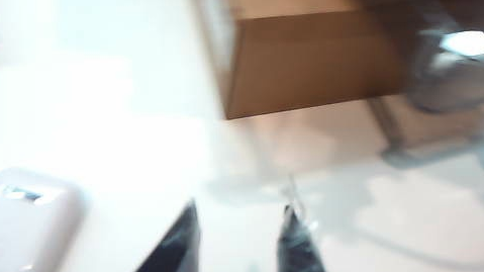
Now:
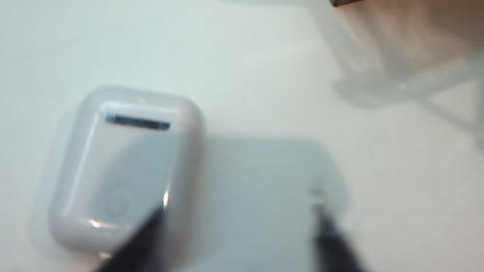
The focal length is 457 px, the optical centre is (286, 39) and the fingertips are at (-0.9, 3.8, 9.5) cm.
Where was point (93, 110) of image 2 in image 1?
out of view
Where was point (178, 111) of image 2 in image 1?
[62, 191]
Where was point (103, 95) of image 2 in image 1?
[9, 174]
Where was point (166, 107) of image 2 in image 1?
[52, 187]
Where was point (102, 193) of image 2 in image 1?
out of view
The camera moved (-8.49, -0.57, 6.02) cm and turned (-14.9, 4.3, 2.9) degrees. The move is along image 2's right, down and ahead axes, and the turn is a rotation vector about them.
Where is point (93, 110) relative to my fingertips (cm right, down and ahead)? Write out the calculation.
In image 1: out of view, so can't triangulate
Depth by eye: about 15.7 cm
Right of the camera = (x - centre x) * depth / focal length = (93 - 286) * 15.7 / 457 = -6.6 cm
Down from the camera = (y - centre y) * depth / focal length = (110 - 39) * 15.7 / 457 = 2.4 cm
Offset = (right, down, depth) - fingertips = (-6.6, 2.4, 15.7) - (-0.9, 3.8, 9.5) = (-5.7, -1.4, 6.2) cm
If I closed now, would that point be between the fingertips? no
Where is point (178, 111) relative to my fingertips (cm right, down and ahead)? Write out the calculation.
In image 1: (62, 191)
Lens distortion: small
Without the rotation = (62, 191) rotated by (14.9, -4.3, -2.9) degrees = (36, 82)
Shift in x = 36 - 178 = -142 px
Pixels from centre = 36 - 286 = -250 px
Depth = (focal length * move right - pixels from centre * move ahead) / shift = (457 * (-8.49) - (-250) * 6.02) / (-142) = (-3879.93 - (-1505)) / (-142) = -2374.93 / (-142) = 16.7 cm
Right of the camera = (x - centre x) * depth / focal length = (178 - 286) * 16.7 / 457 = -3.9 cm
Down from the camera = (y - centre y) * depth / focal length = (111 - 39) * 16.7 / 457 = 2.6 cm
Offset = (right, down, depth) - fingertips = (-3.9, 2.6, 16.7) - (-0.9, 3.8, 9.5) = (-3.0, -1.2, 7.2) cm
If I closed now, would that point be between the fingertips? no
